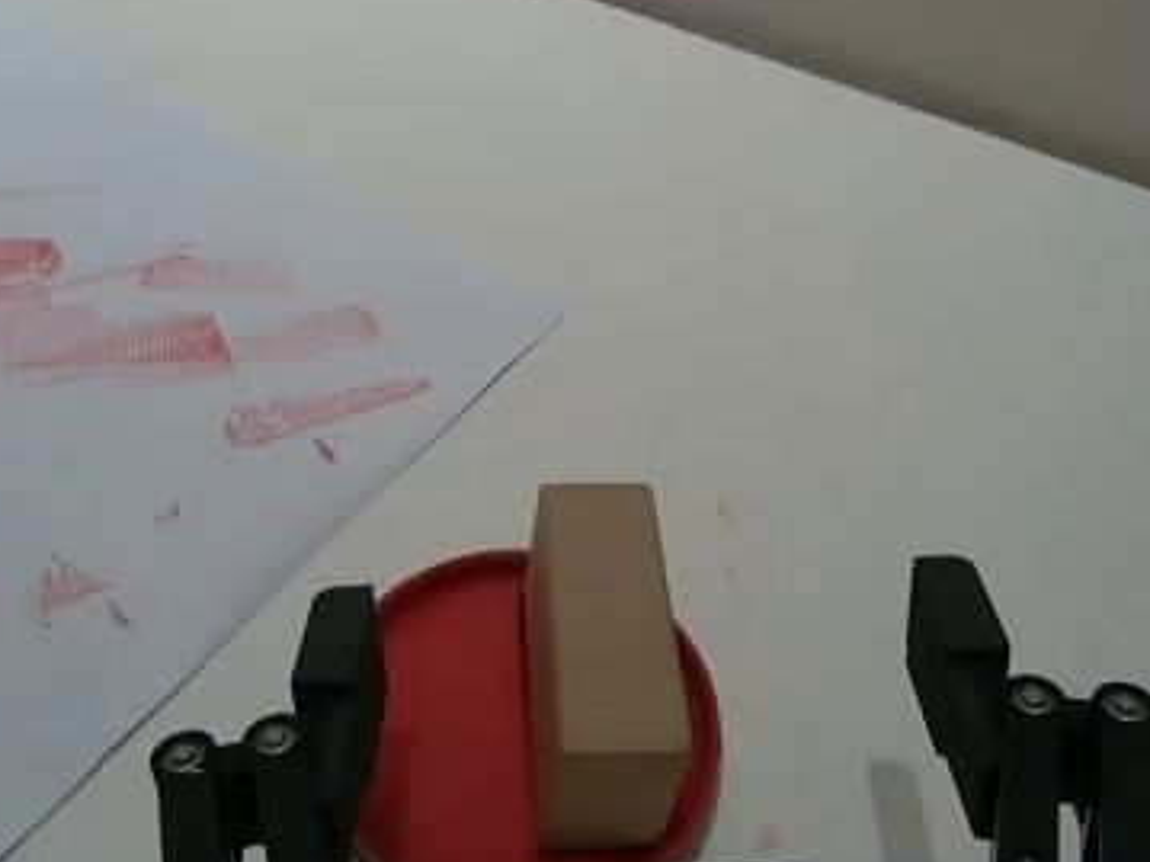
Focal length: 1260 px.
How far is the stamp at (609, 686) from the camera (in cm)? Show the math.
True size ≈ 5.4 cm
Edge pixels: (600, 486), (617, 847)
Apparent size = √((617 − 600)² + (847 − 486)²) = 361 px
Depth = focal length × true size / apparent size = 1260 × 5.4 / 361 = 18.8 cm
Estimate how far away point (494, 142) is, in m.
0.337
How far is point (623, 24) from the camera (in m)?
0.389
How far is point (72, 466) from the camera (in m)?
0.244
